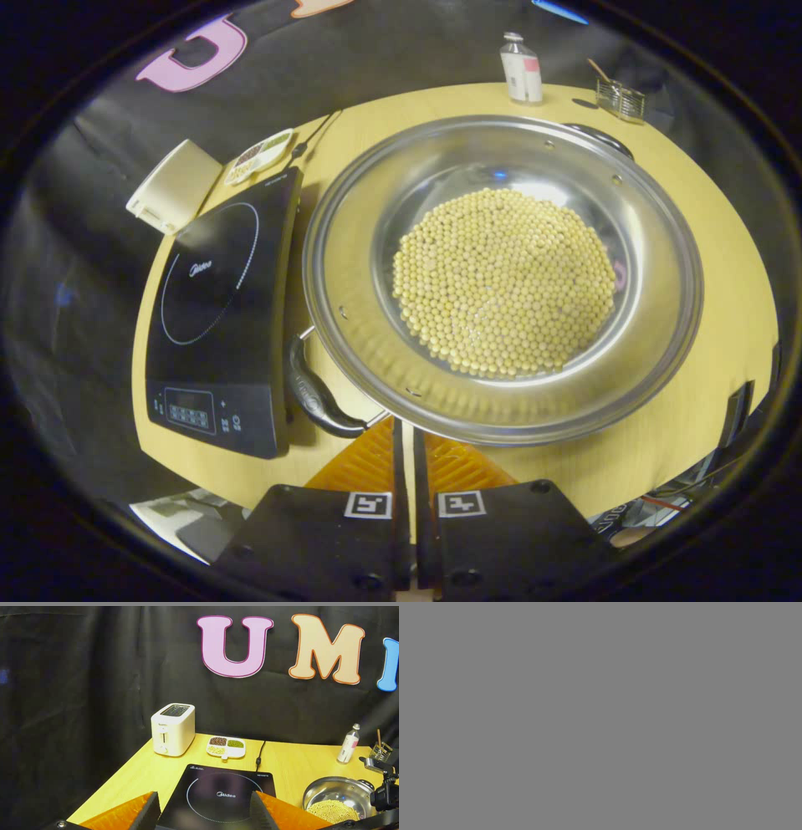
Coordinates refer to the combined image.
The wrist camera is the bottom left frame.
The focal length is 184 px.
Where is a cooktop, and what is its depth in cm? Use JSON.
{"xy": [215, 811], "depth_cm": 37.0}
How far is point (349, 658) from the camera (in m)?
0.560
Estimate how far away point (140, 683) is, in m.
0.830
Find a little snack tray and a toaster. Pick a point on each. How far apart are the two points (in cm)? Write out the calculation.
Little snack tray: pixel (225, 746), depth ~ 72.2 cm
Toaster: pixel (172, 730), depth ~ 60.8 cm
Difference across the image ~ 20.8 cm
Depth difference = 72.2 - 60.8 = 11.4 cm
Distance = sqrt(difference across the image**2 + depth difference**2) = sqrt(20.8**2 + 11.4**2) = 23.7 cm
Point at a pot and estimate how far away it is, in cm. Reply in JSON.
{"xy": [338, 798], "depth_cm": 36.4}
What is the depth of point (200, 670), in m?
0.771
